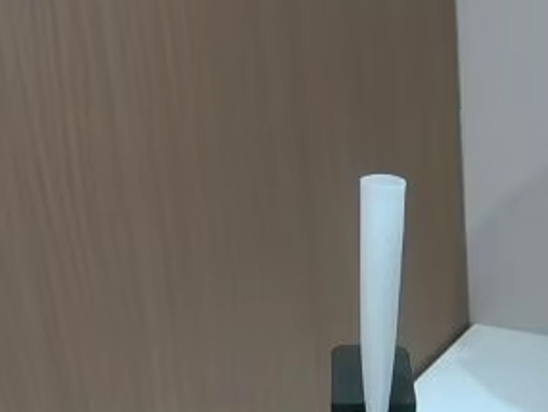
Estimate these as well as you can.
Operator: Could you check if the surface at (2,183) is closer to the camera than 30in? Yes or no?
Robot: Yes.
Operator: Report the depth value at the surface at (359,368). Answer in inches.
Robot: 6.5in.
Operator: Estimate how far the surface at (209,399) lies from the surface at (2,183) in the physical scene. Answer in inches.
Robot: 8.2in.
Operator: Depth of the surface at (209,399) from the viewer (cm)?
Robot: 49.6cm.
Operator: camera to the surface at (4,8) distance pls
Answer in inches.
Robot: 14.0in.
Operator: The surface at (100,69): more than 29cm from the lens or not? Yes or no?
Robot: Yes.
